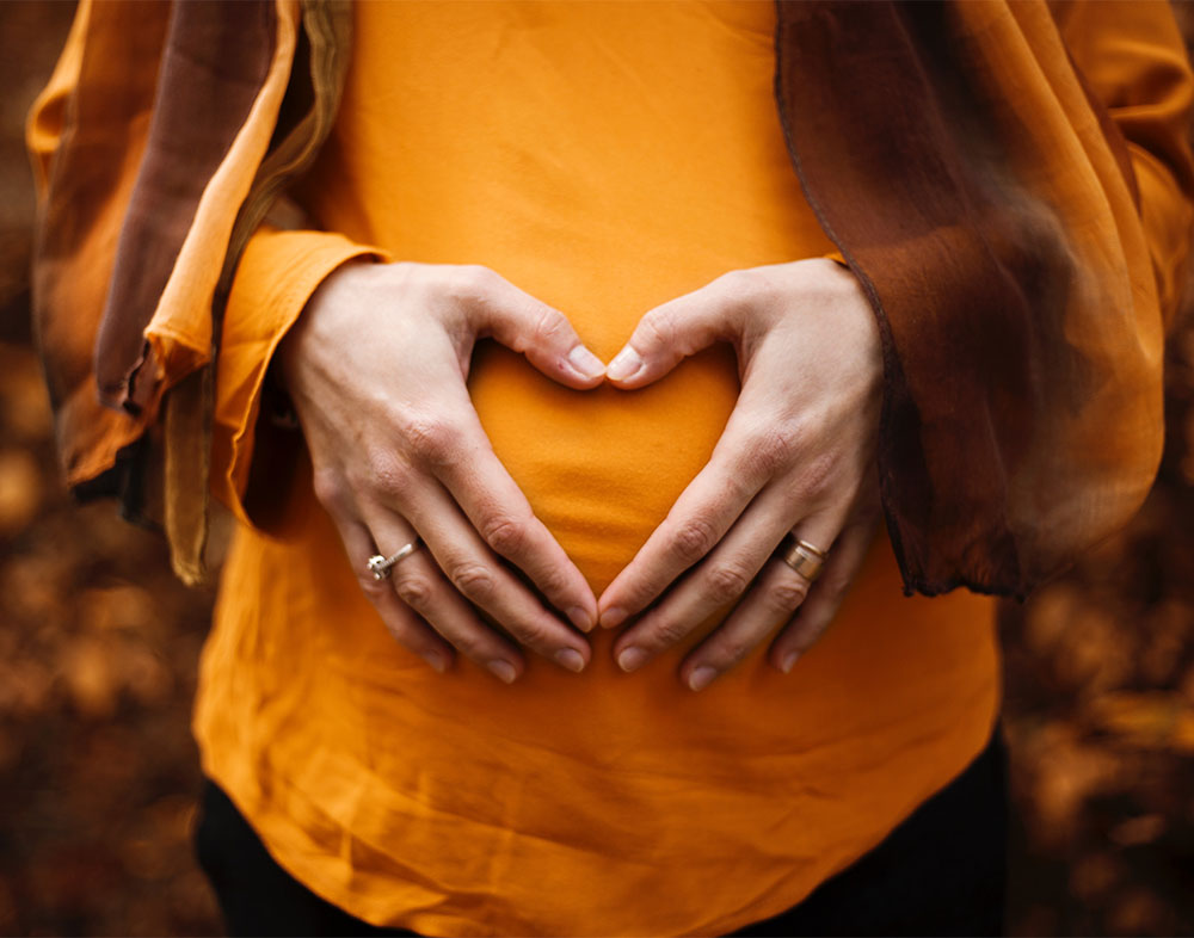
**what is distance of the surface at (983, 217) to the camera
Measure in inches. Leave out the unit.**
19.3

**what is distance of the shirt sleeve at (252, 355) to the camera
Measure in inches. Leave out the unit.**
18.9

**what is distance of the surface at (770, 673) to the camera
Measure in inches. Leave out the unit.**
19.5

**what is distance of the surface at (914, 210) to the camera
Measure in inches. Leave out the unit.**
19.0

